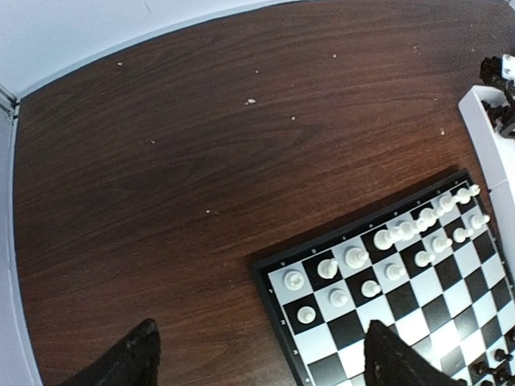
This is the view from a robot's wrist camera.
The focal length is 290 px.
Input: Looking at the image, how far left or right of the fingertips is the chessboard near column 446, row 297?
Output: Maybe 0.192 meters right.
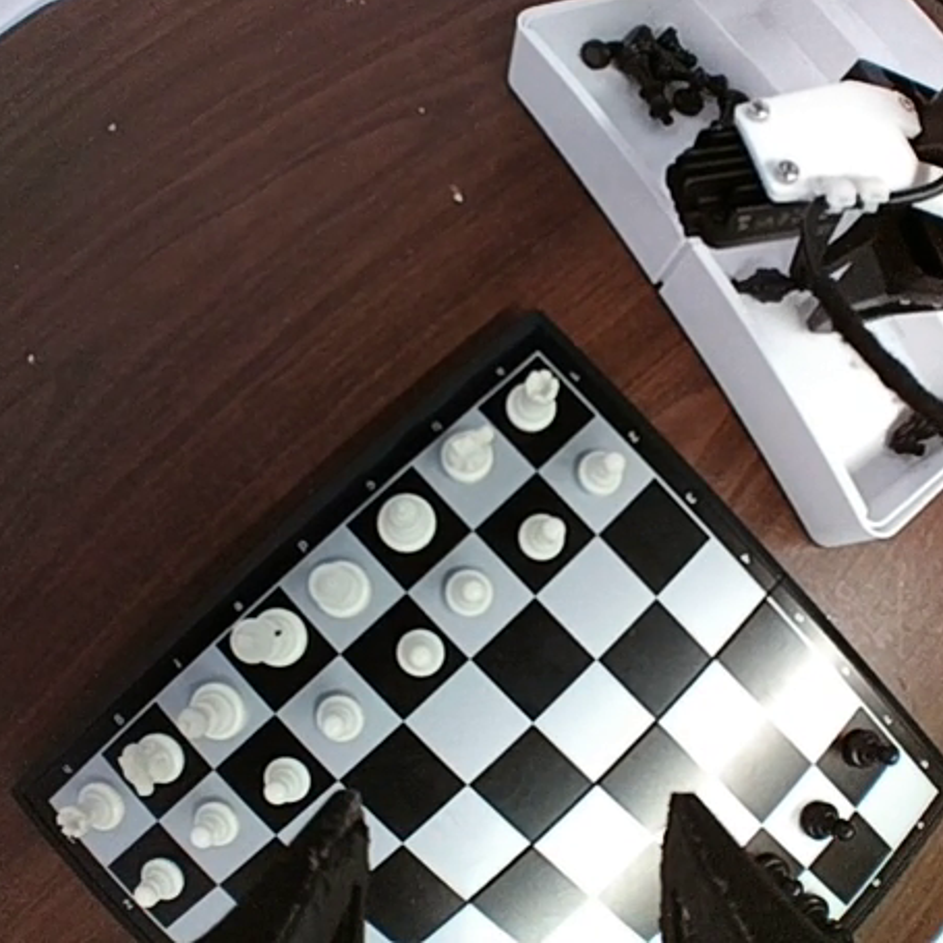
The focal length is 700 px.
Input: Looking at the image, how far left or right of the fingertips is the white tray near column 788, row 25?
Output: Maybe 0.160 meters right.
